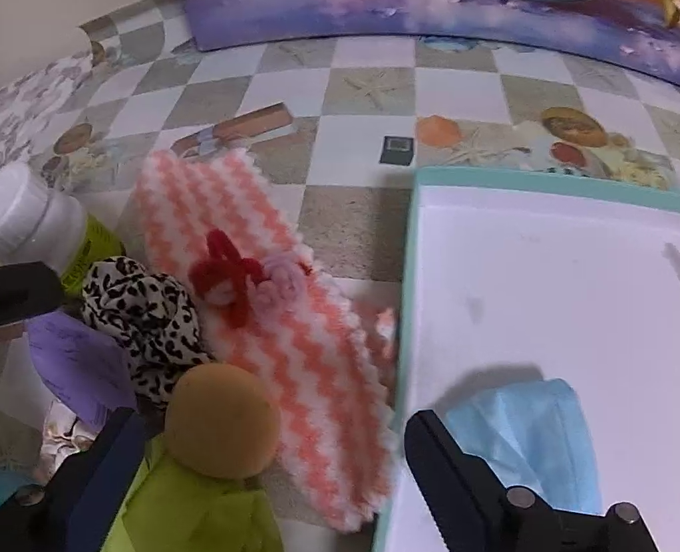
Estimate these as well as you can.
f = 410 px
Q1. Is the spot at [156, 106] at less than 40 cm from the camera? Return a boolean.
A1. True

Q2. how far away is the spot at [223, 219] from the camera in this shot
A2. 23.1 cm

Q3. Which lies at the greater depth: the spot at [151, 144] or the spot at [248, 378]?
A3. The spot at [151, 144]

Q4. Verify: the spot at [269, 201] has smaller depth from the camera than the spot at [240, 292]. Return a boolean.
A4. False

